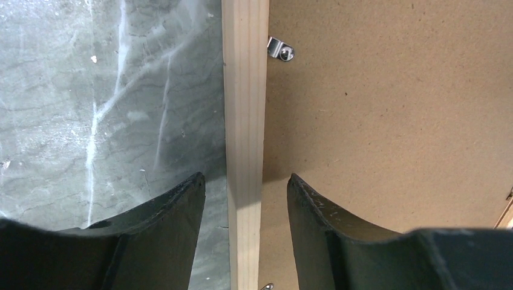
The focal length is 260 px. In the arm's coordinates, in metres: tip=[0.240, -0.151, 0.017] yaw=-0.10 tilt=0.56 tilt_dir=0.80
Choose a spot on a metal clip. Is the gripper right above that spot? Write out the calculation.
Metal clip: at (280, 51)
Where the gripper would land: (245, 177)
Error right in the image ≈ 0.019 m
Error up in the image ≈ 0.067 m
Image right, in the arm's axes = (cos(yaw), sin(yaw)) = (cos(-0.10), sin(-0.10)) = (0.995, -0.100)
Image up, in the arm's axes = (-sin(yaw), cos(yaw)) = (0.100, 0.995)
Move = error right × image right + error up × image up = 0.019 × (0.995, -0.100) + 0.067 × (0.100, 0.995) = (0.026, 0.065) m
Goal = tip + move = (0.240, -0.151) + (0.026, 0.065) = (0.266, -0.086) m
Distance to move = √(0.026² + 0.065²) = 0.070 m
Lined up (within 0.02 m)? 0.070 ≥ 0.02, so no
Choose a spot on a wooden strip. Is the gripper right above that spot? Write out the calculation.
Wooden strip: at (244, 12)
Where the gripper would land: (245, 177)
Error right in the image ≈ -0.001 m
Error up in the image ≈ 0.084 m
Image right, in the arm's axes = (cos(yaw), sin(yaw)) = (cos(-0.10), sin(-0.10)) = (0.995, -0.100)
Image up, in the arm's axes = (-sin(yaw), cos(yaw)) = (0.100, 0.995)
Move = error right × image right + error up × image up = -0.001 × (0.995, -0.100) + 0.084 × (0.100, 0.995) = (0.007, 0.084) m
Goal = tip + move = (0.240, -0.151) + (0.007, 0.084) = (0.247, -0.067) m
Distance to move = √(0.007² + 0.084²) = 0.084 m
Lined up (within 0.02 m)? 0.084 ≥ 0.02, so no
